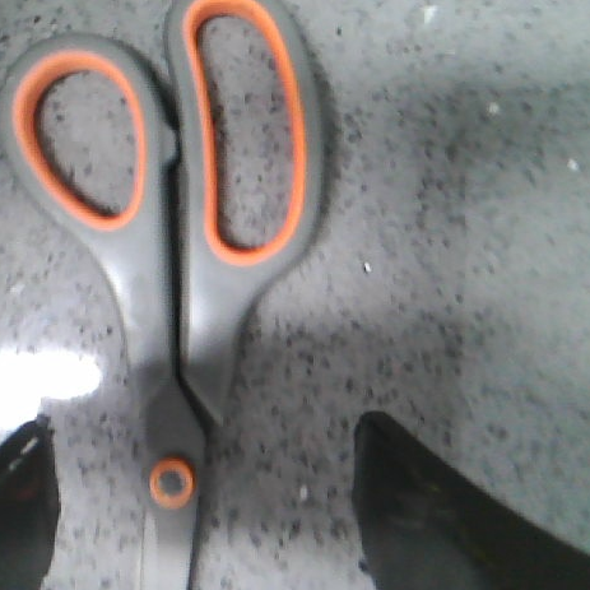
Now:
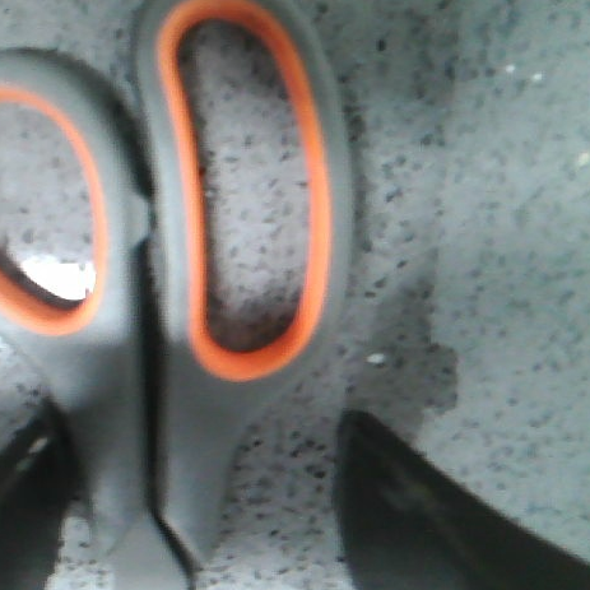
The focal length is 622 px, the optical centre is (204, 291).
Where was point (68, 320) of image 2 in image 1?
[114, 219]
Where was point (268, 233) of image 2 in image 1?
[263, 166]
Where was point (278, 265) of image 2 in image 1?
[271, 190]
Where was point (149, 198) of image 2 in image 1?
[176, 131]
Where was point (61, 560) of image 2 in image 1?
[103, 428]
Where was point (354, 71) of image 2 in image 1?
[320, 50]
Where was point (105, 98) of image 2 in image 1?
[146, 67]
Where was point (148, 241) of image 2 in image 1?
[175, 168]
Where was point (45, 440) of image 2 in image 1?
on the gripper
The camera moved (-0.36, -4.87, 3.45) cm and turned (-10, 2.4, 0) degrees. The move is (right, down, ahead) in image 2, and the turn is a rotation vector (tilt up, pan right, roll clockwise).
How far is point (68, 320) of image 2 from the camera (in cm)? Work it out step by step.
In image 1: (114, 219)
Lens distortion: small
Corrected for the turn = (114, 219) rotated by (10, -2.4, 0) degrees = (83, 105)
Disparity in y = 105 - 320 = -215 px
Pixels from centre = 105 - 291 = -186 px
Depth = (focal length * move down - pixels from centre * move ahead) / disparity = (622 * (-4.87) - (-186) * 3.45) / (-215) = (-3029.14 - (-641.7)) / (-215) = -2387.44 / (-215) = 11.1 cm
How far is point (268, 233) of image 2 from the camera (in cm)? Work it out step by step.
In image 1: (263, 166)
Lens distortion: small
Corrected for the turn = (263, 166) rotated by (10, -2.4, 0) degrees = (239, 48)
Disparity in y = 48 - 233 = -185 px
Pixels from centre = 48 - 291 = -243 px
Depth = (focal length * move down - pixels from centre * move ahead) / disparity = (622 * (-4.87) - (-243) * 3.45) / (-185) = (-3029.14 - (-838.35)) / (-185) = -2190.79 / (-185) = 11.8 cm
